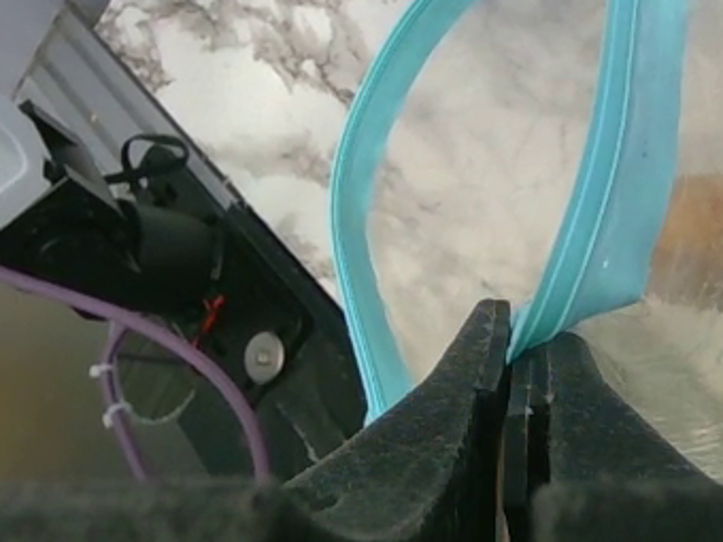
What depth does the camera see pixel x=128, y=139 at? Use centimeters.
63.0
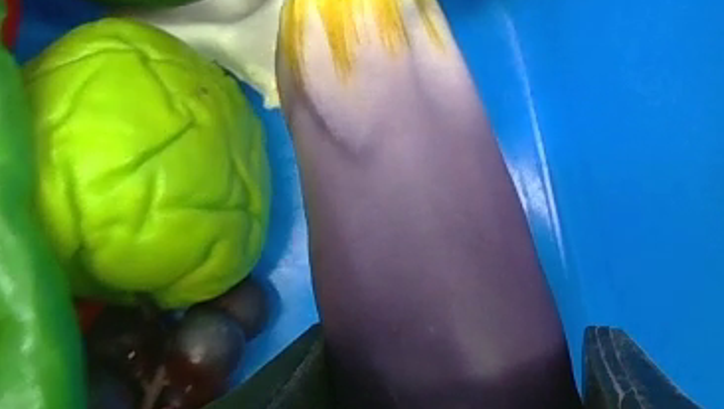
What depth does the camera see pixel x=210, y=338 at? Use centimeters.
22.6
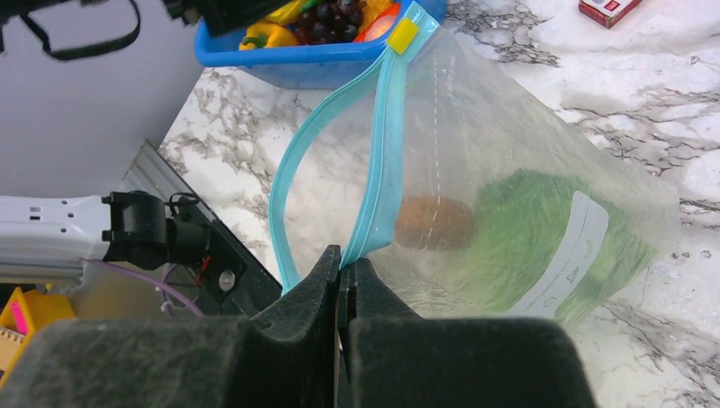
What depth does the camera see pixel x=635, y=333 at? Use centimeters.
29.1
